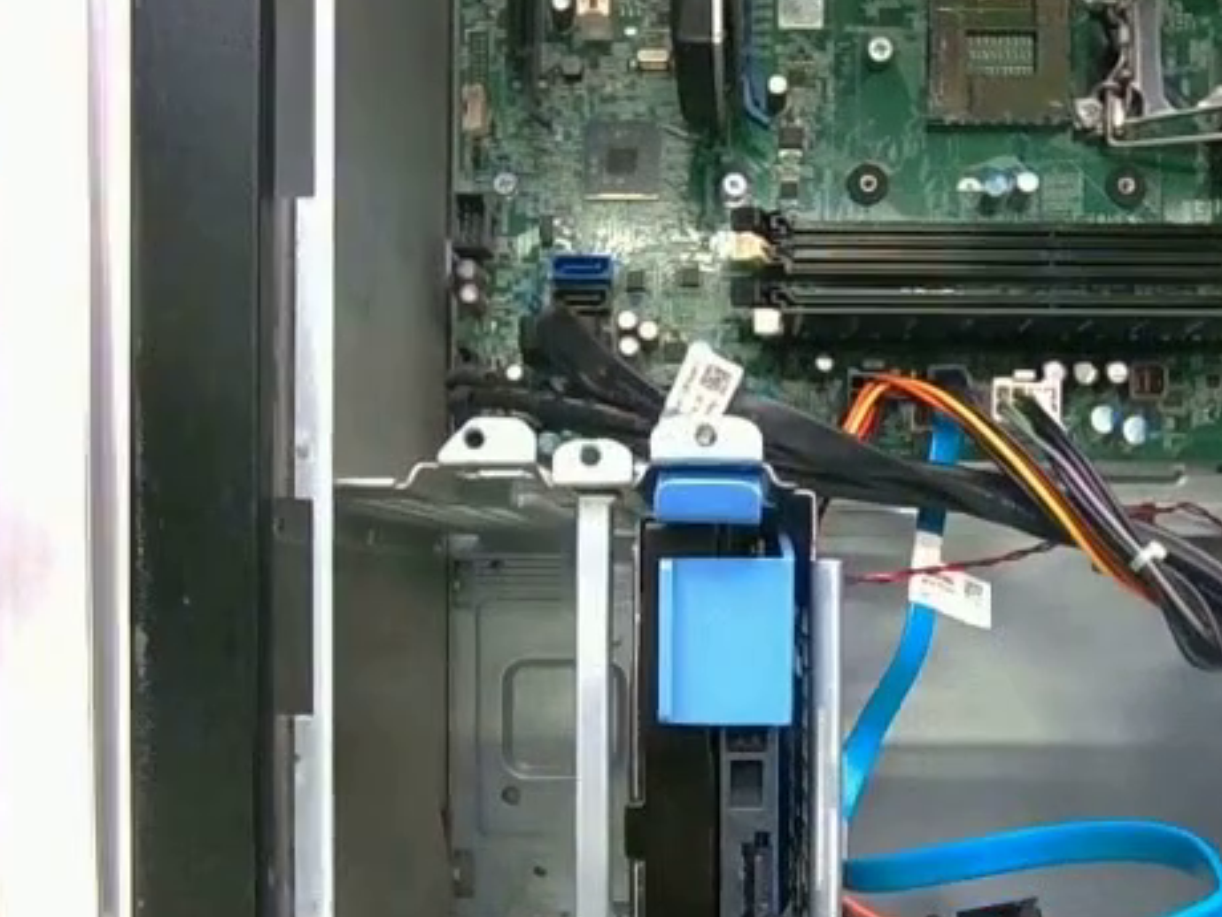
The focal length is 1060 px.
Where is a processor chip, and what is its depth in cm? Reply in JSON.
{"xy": [1000, 70], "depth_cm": 30.3}
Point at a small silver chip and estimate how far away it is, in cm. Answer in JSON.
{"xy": [798, 3], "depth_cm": 30.5}
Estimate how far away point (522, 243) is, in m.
0.304
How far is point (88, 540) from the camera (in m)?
0.325
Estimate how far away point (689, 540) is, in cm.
16.9
